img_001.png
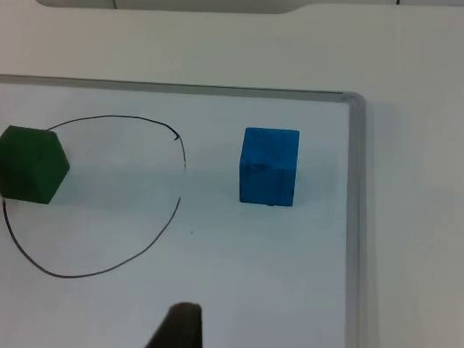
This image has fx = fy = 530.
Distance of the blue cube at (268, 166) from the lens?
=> Roughly 443 mm.
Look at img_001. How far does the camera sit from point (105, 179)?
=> Depth: 513 mm.
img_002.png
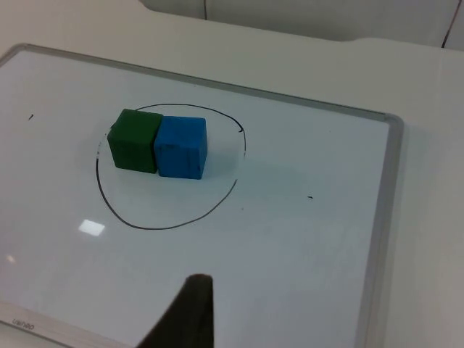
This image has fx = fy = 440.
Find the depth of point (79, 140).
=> Around 546 mm.
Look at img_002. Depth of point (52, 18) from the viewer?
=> The camera is 756 mm from point (52, 18).
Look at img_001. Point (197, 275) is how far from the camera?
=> The depth is 432 mm.
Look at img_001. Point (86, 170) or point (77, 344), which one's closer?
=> Point (77, 344).
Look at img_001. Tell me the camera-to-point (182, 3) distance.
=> 773 mm from the camera.
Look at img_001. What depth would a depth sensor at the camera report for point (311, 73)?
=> I'd estimate 618 mm.
